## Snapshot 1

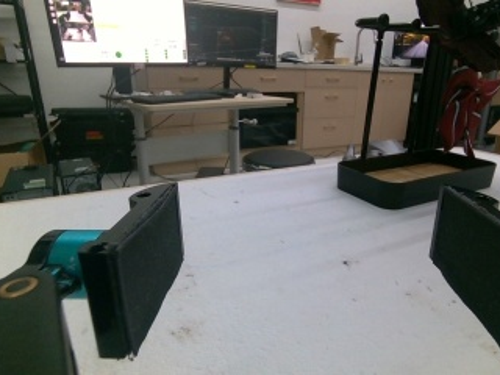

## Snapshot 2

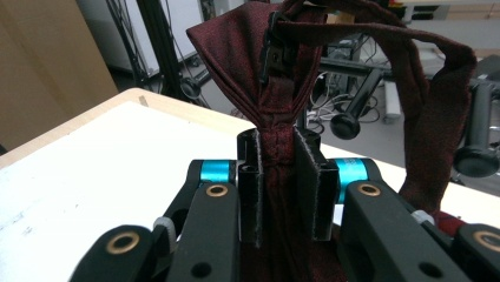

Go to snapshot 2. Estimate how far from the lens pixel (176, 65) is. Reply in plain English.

That's 134.1 cm.

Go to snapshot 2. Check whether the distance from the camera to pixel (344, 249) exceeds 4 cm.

Yep.

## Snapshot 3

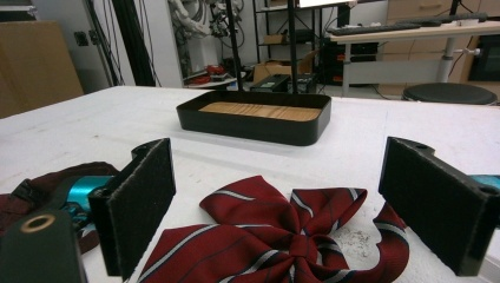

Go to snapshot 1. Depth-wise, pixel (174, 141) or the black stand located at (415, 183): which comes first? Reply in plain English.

It looks like the black stand located at (415, 183) is nearer.

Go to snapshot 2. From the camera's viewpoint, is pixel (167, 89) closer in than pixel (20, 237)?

Nope.

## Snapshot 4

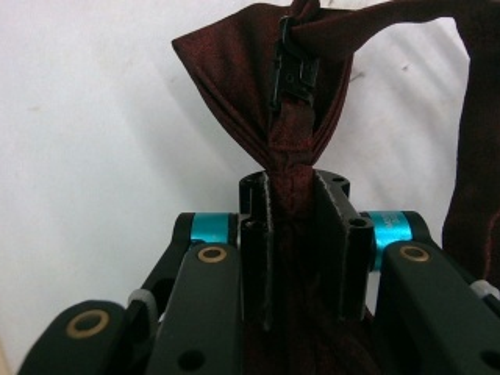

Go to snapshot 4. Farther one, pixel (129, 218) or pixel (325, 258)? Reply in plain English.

That would be pixel (129, 218).

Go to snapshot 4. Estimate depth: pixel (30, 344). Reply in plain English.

Its depth is about 12.4 cm.

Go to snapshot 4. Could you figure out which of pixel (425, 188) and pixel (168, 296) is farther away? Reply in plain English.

Pixel (425, 188) is the farther one.

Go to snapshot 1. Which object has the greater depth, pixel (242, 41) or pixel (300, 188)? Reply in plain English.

It would be pixel (242, 41).

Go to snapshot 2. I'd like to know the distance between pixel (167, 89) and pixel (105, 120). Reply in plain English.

~96.7 cm

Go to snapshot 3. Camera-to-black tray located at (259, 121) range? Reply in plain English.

Somewhere near 29.4 cm.

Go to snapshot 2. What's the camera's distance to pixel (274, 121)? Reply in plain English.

Maybe 11.2 cm.

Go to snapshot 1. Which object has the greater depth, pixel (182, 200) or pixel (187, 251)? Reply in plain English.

Pixel (182, 200) is the more distant one.

